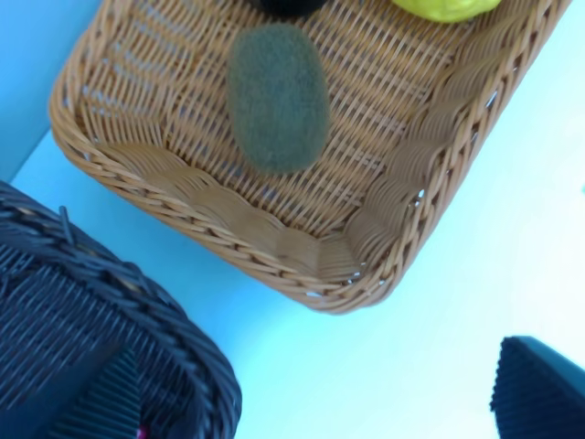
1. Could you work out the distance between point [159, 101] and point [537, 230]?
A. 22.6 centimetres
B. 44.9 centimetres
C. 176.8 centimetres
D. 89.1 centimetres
A.
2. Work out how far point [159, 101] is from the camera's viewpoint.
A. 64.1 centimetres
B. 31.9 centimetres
B.
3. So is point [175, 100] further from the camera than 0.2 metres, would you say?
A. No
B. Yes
B.
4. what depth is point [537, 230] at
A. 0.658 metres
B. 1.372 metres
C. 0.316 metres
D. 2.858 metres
C.
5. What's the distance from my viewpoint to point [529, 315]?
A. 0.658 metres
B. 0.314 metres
B.
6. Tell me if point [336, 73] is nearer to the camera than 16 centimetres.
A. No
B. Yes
A.
